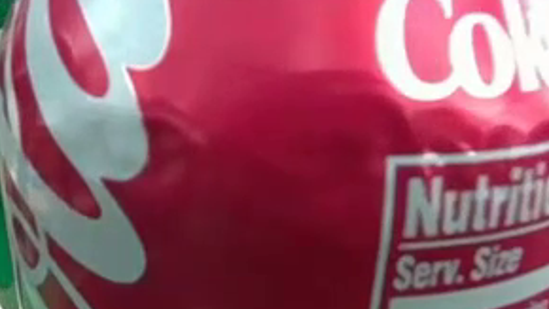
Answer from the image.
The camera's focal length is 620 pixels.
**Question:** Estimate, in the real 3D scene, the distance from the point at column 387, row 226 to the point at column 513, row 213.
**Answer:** 0.4 inches.

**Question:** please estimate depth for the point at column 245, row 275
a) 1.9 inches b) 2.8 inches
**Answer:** a)

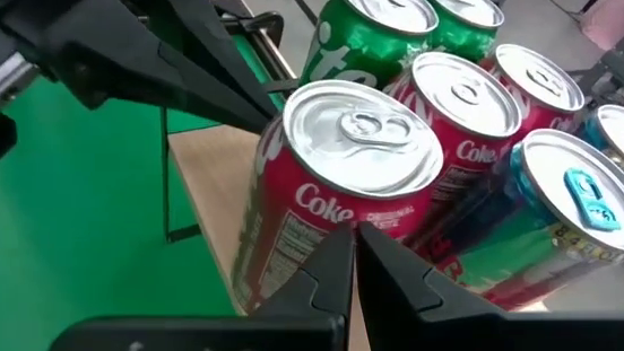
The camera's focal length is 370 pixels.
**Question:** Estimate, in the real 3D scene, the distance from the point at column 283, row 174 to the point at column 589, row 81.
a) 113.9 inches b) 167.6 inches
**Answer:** a)

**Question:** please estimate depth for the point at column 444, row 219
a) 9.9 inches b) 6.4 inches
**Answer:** b)

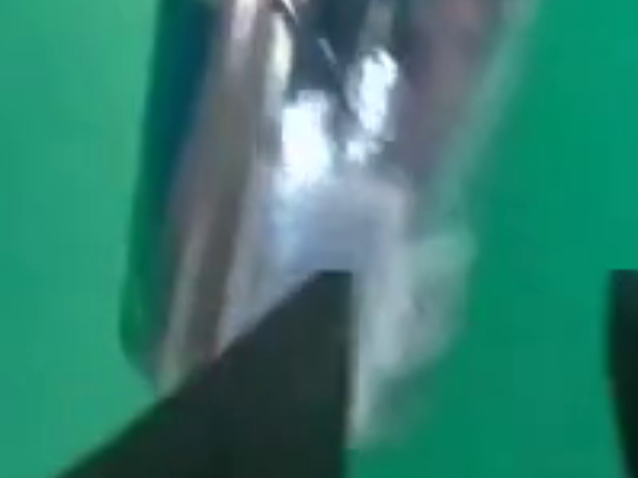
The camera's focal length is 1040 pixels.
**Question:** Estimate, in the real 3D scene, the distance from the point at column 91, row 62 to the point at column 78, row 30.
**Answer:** 0.5 inches.

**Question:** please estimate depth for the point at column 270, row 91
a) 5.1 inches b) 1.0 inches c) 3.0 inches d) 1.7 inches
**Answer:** a)

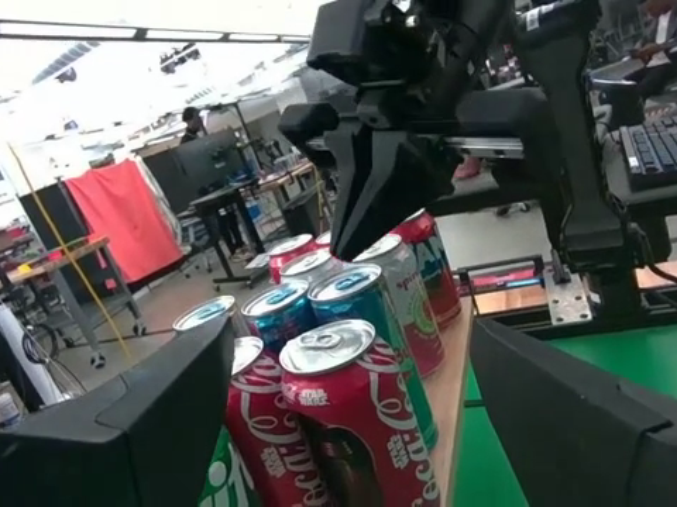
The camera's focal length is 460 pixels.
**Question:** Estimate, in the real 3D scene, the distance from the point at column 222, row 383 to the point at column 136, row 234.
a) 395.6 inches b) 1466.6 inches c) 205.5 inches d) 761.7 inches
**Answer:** c)

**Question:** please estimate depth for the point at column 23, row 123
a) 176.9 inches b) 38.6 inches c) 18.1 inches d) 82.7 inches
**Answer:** a)

